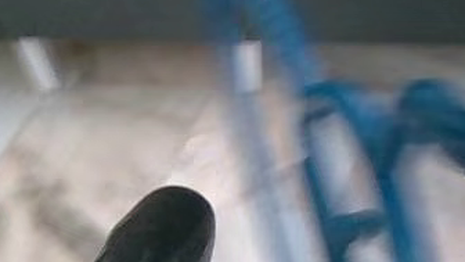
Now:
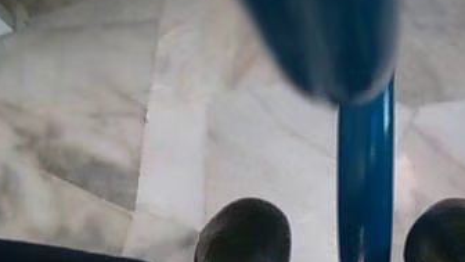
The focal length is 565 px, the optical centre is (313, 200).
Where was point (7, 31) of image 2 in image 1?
[55, 87]
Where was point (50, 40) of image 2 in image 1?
[89, 108]
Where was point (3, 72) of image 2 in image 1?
[34, 122]
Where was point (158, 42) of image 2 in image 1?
[188, 140]
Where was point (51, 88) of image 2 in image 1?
[75, 149]
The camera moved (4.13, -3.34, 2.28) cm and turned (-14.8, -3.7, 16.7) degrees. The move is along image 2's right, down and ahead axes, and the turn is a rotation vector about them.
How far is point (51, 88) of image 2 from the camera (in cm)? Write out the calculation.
Match in image 1: (75, 149)
Lens distortion: small
With the camera's turn undone = (75, 149) rotated by (14.8, 3.7, -16.7) degrees = (82, 69)
Shift in x = 82 − 51 = 31 px
Pixels from centre = 82 − 313 = -231 px
Depth = (focal length × move right − pixels from centre × move ahead) / shift = (565 × 4.13 − (-231) × 2.28) / 31 = (2333.45 − (-526.68)) / 31 = 2860.13 / 31 = 92.3 cm
